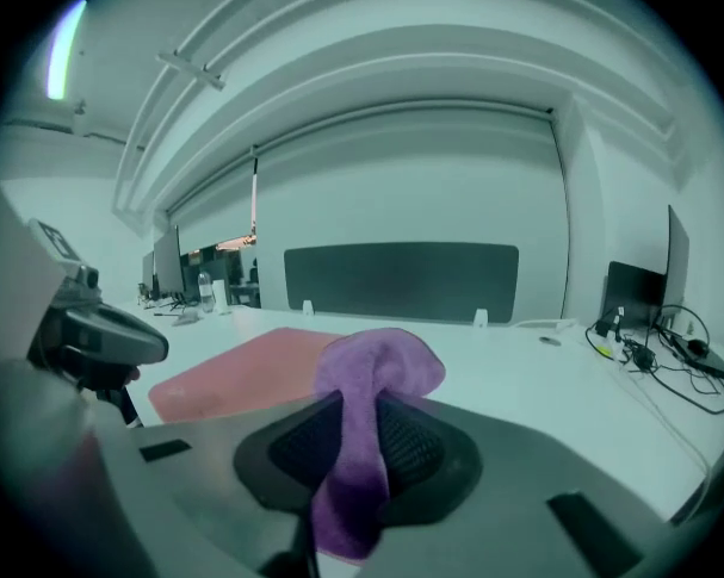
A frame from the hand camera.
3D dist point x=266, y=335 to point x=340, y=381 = 44.9 cm.
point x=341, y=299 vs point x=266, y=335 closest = Point x=266, y=335.
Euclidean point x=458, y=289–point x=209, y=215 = 180.3 cm.
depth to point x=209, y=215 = 118.9 cm.
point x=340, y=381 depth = 10.5 cm.
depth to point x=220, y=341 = 41.7 cm.
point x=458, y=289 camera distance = 49.9 cm.
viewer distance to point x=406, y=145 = 71.3 cm.
